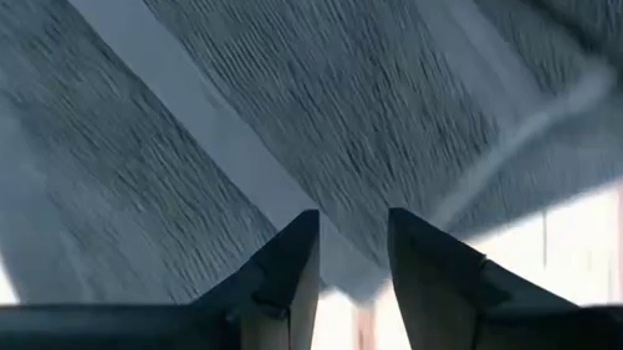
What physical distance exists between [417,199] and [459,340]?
84 millimetres

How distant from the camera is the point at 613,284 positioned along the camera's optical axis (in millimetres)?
185

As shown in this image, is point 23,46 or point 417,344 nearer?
point 417,344

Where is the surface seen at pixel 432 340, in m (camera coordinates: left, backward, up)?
(-0.023, -0.077, -0.032)

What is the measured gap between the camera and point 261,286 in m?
0.064

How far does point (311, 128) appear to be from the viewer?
0.137 metres

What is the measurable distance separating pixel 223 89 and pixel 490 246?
12.3 cm

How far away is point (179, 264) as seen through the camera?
13.6 cm

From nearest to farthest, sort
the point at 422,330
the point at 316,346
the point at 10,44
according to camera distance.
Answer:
1. the point at 422,330
2. the point at 10,44
3. the point at 316,346

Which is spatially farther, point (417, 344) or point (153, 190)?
point (153, 190)

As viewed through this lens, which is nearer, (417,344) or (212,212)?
(417,344)

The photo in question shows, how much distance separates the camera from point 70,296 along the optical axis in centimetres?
13.2

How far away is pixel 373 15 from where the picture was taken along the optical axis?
0.137 meters

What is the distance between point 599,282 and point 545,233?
0.137ft

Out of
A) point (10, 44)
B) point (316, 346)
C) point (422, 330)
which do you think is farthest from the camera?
point (316, 346)

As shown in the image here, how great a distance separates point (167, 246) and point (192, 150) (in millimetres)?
33

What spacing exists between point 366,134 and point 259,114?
0.037 meters

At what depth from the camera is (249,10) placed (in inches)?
5.20

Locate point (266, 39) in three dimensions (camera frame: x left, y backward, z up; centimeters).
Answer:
(1.5, -13.3, 4.6)

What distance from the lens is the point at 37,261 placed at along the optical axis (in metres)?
0.129

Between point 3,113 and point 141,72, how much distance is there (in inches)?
1.67

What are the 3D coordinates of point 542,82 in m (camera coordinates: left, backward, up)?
(-0.091, -0.154, 0.036)

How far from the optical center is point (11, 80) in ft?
0.405
